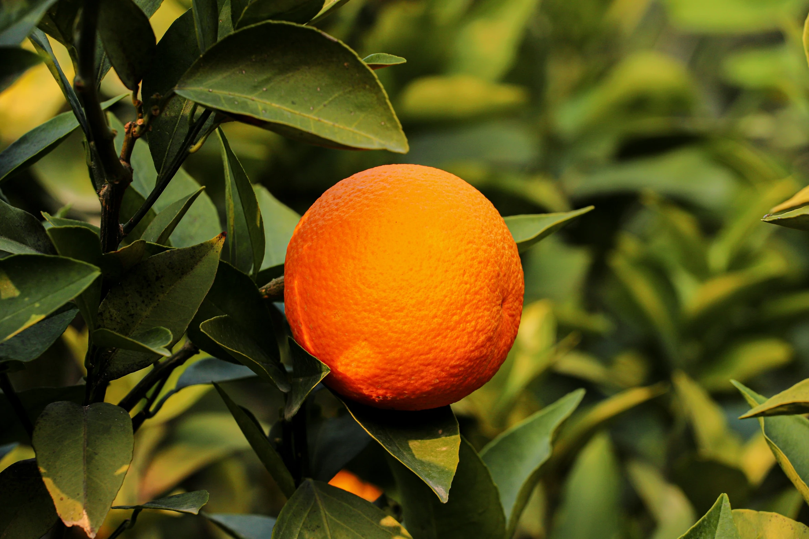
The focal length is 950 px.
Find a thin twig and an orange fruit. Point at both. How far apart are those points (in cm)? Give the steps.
Thin twig: at (168, 174), depth ≈ 30.4 cm
Orange fruit: at (403, 286), depth ≈ 29.4 cm
Offset in the image plane ≈ 8.3 cm
Depth offset = 30.4 - 29.4 = 1.0 cm
Straight-line distance = sqrt(offset in the image plane^2 + depth offset^2) = sqrt(8.3^2 + 1.0^2) = 8.4 cm
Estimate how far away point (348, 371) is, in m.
0.30
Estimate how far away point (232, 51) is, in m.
0.28
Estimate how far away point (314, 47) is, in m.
0.27
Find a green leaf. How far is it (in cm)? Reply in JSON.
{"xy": [289, 81], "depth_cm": 27.7}
